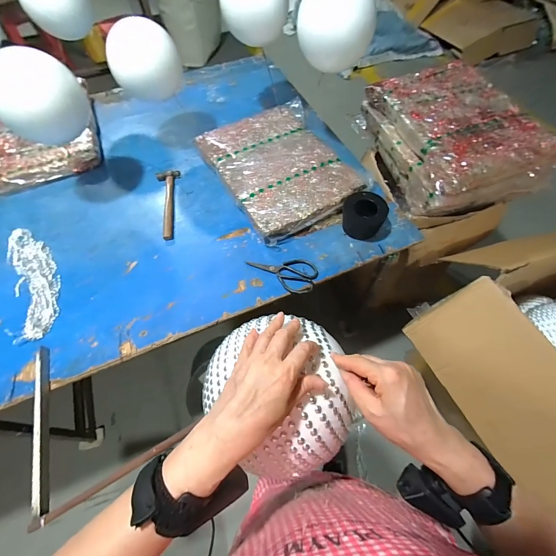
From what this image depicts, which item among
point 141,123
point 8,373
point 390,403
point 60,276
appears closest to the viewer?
point 390,403

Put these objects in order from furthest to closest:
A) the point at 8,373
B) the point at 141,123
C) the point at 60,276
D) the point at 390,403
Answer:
the point at 141,123 → the point at 60,276 → the point at 8,373 → the point at 390,403

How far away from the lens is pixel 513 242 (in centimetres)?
102.7

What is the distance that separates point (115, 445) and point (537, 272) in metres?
1.760

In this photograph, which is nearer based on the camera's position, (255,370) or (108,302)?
(255,370)

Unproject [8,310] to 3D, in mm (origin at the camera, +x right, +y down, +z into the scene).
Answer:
(-676, 81, 748)

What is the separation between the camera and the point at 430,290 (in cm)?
152.5

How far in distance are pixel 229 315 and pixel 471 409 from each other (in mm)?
667

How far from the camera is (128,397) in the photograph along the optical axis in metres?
1.272

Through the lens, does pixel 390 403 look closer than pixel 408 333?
Yes

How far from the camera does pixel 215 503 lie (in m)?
0.262

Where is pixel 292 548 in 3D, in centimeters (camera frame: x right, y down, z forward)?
(1.3, 23.1, 24.6)

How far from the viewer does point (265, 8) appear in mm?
872

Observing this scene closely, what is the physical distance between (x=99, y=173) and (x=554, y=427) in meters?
1.480

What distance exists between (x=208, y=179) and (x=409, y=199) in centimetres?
65.4

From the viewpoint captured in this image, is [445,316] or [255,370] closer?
[255,370]

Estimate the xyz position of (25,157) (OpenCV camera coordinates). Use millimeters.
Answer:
(-834, -398, 990)

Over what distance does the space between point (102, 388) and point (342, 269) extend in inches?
45.47

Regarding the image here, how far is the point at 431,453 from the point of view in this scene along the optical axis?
9.99 inches

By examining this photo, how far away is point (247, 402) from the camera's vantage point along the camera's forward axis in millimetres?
258

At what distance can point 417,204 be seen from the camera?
89.9cm

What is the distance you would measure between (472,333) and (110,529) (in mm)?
822

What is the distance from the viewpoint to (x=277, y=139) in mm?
990
